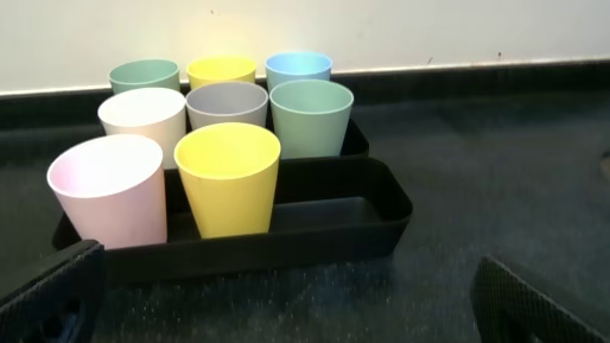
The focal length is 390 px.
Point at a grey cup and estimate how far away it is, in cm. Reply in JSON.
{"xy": [226, 102], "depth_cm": 38.8}
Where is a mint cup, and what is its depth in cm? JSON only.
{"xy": [310, 102], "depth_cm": 38.6}
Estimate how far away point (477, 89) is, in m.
0.530
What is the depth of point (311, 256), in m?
0.289
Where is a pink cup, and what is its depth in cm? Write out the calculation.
Position in the image: (105, 176)
Opposite edges: (101, 137), (113, 247)
Size in the image = √((113 - 101)² + (247 - 137)²) = 111 px
Physical size ≈ 8.1 cm
Depth = focal length × physical size / size in the image = 390 × 8.1 / 111 = 28.5 cm
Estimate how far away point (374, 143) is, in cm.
44.6
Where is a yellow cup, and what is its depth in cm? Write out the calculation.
Position in the image: (228, 152)
Opposite edges: (224, 124), (236, 234)
Size in the image = √((236 - 224)² + (234 - 124)²) = 111 px
Physical size ≈ 8.6 cm
Depth = focal length × physical size / size in the image = 390 × 8.6 / 111 = 30.2 cm
